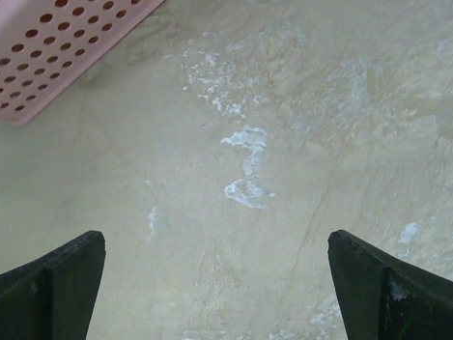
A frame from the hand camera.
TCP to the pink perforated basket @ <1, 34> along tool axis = 0.145 meters
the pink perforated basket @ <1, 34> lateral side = left
